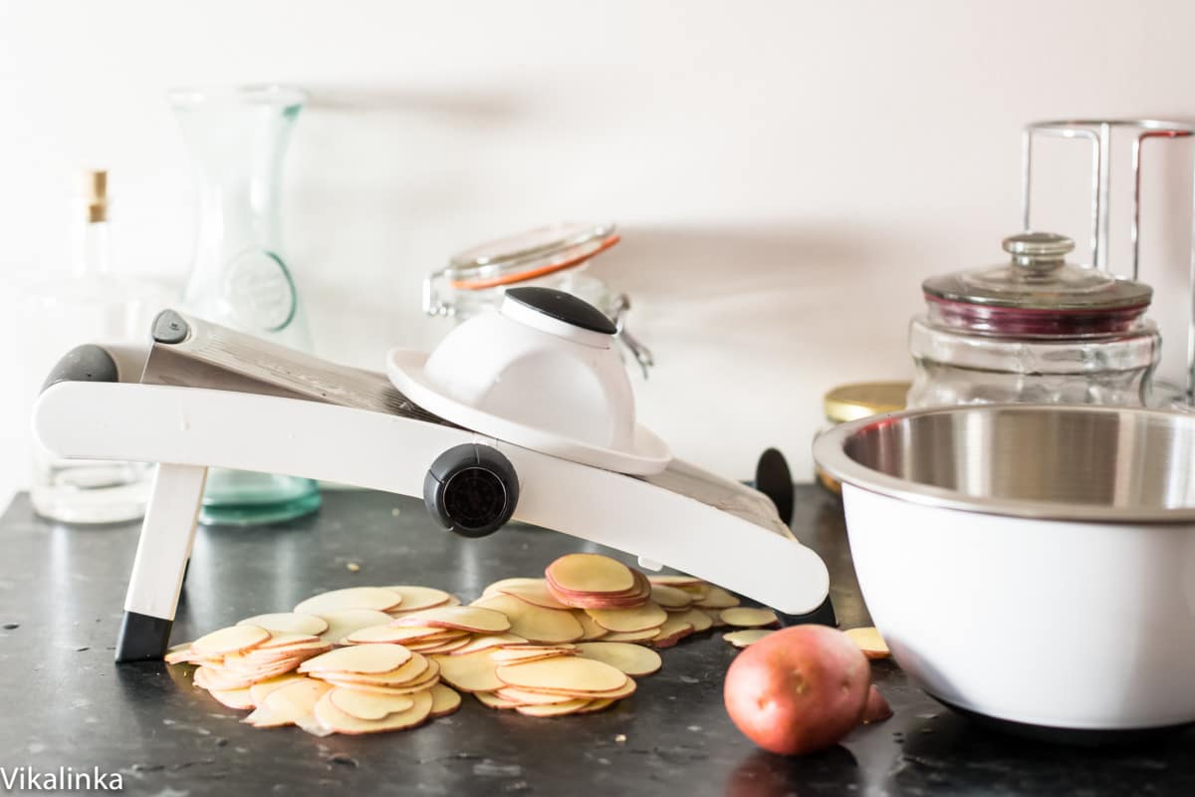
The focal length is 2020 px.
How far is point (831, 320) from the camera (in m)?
1.291
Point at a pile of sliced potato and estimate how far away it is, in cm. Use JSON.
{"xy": [458, 649], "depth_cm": 98.5}
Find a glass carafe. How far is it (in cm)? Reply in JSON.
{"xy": [244, 258], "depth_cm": 120.3}
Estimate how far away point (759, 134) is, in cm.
126.8
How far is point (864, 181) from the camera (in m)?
1.278
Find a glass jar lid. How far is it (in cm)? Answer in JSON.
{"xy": [1036, 294], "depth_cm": 111.6}
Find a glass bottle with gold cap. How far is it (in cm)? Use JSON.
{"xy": [71, 327], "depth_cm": 122.4}
